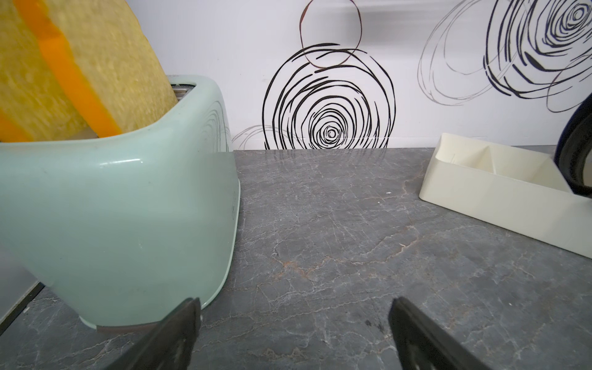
[INFO] depth of the spot at (141, 346) (centimetres): 6.4
[INFO] depth of the spot at (268, 83) (centimetres): 44.5
[INFO] depth of the spot at (501, 300) (centimetres): 21.3
[INFO] depth of the spot at (264, 76) (centimetres): 43.9
